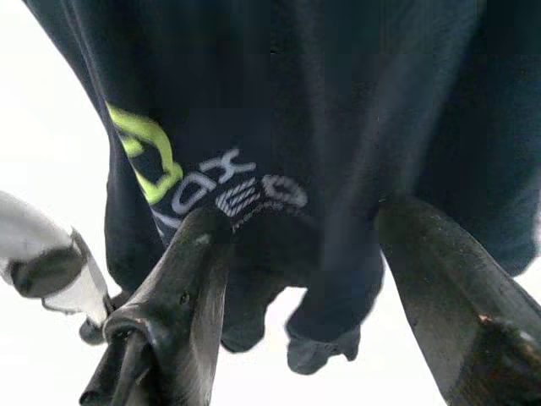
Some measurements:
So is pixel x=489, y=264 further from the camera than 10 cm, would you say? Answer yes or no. No.
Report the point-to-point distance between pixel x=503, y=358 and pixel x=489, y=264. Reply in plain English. It comes to 1.7 cm.
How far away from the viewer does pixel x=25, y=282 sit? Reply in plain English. About 36.4 cm.
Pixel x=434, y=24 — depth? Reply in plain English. Somewhere near 7.2 cm.
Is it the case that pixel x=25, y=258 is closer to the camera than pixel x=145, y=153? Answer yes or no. No.
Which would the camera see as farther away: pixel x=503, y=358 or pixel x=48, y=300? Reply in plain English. I'd go with pixel x=48, y=300.
